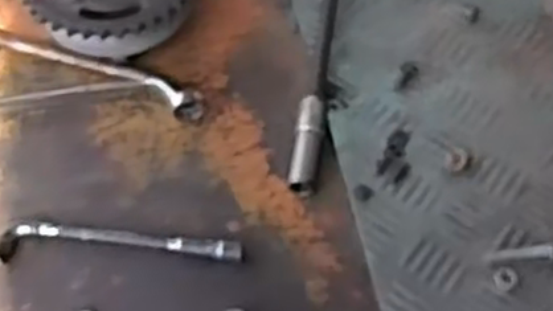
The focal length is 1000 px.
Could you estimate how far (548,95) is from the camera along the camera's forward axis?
2.447 ft

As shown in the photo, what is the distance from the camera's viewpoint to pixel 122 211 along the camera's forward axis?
690mm

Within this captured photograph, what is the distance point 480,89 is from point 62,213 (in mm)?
316

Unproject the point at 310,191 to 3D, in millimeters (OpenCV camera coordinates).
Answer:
(23, 25, 694)

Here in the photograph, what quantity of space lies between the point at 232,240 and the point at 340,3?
23.1cm

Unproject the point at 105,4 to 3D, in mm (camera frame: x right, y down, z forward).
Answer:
(-128, -112, 734)

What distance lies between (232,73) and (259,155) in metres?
0.08

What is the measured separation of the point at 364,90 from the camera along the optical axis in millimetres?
742

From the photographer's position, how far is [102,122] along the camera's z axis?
0.73m

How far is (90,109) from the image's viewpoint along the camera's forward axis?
74.0 centimetres

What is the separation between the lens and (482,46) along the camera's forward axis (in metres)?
0.76

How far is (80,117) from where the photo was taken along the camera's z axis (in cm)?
73.8

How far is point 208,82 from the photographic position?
75.7 centimetres

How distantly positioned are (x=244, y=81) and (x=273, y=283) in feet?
0.57

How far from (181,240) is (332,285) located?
0.337 feet

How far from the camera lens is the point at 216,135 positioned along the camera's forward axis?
2.384 ft

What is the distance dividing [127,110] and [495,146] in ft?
0.88

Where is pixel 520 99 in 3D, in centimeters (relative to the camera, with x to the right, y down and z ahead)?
(17.7, -4.1, 74.0)
